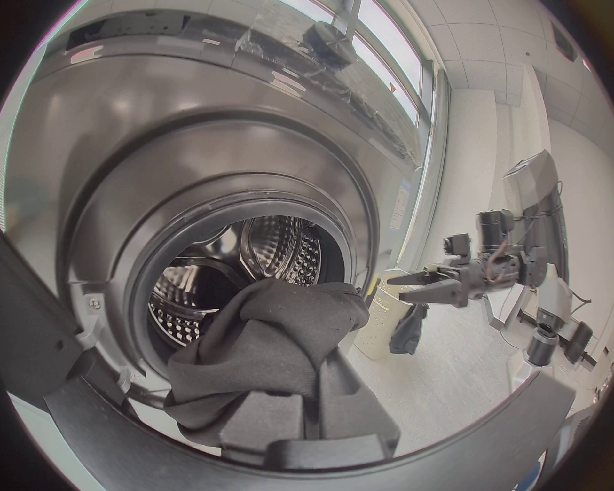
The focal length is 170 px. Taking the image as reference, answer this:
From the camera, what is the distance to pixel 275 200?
0.151 metres

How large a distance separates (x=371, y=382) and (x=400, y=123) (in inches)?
32.79

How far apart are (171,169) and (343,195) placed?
0.602ft

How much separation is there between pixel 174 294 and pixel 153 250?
0.399 m

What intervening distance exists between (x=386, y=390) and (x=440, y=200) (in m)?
2.184

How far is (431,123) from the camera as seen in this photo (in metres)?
1.471

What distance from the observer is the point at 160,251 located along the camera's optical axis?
10.4 centimetres

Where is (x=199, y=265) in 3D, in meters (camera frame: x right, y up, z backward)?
(-0.285, -0.054, -0.393)

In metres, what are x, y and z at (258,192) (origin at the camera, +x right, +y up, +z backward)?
(-0.043, 0.047, -0.141)

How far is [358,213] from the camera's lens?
0.235 meters

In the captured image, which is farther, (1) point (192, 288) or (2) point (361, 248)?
(1) point (192, 288)

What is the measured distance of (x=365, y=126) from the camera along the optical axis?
170mm

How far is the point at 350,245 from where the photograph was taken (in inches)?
10.04

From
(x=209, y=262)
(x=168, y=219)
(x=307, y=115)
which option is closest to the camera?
(x=168, y=219)

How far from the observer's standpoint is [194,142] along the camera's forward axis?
0.309 ft

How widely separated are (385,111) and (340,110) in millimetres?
94

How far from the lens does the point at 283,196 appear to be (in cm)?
15.6

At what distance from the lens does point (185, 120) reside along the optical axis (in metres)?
0.082

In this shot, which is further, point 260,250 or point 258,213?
point 260,250

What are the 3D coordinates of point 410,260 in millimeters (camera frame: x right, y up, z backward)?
(1317, -193, -1892)

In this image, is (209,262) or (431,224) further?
(431,224)

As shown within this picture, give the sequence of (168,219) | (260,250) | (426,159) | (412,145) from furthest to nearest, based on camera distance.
(426,159)
(260,250)
(412,145)
(168,219)

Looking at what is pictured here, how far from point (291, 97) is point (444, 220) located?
2.402 meters
